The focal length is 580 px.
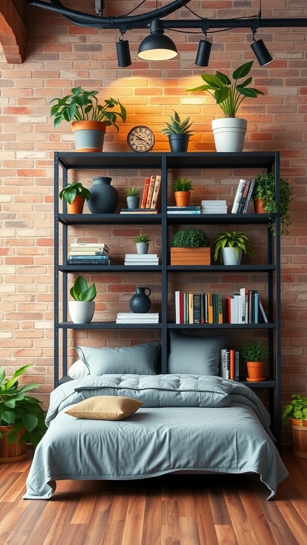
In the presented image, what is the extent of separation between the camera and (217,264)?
456 centimetres

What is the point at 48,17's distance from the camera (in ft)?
15.0

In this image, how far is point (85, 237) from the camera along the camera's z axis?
4605mm

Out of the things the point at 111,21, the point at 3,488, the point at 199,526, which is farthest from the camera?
the point at 111,21

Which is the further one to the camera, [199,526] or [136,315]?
[136,315]

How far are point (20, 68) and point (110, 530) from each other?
3.46 m

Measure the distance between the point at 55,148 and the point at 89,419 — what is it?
224 centimetres

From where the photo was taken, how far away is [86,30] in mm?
4590

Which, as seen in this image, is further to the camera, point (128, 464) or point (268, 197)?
point (268, 197)

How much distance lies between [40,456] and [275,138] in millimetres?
2942

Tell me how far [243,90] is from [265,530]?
293cm

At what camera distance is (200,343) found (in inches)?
169

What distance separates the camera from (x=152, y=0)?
4570 mm

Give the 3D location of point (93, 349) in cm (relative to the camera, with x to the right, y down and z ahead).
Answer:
(-44, 57, 427)

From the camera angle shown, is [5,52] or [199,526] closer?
[199,526]

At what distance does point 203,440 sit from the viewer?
3.21 metres

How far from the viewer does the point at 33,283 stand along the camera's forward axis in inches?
180

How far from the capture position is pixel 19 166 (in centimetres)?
458

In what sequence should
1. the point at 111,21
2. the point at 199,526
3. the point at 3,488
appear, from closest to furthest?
the point at 199,526 → the point at 3,488 → the point at 111,21

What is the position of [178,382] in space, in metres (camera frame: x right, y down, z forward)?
(0.16, 0.71, 3.77)

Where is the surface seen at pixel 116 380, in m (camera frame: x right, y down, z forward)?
(-0.24, 0.70, 3.78)

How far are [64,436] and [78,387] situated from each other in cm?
50

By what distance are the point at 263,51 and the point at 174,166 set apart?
41.7 inches
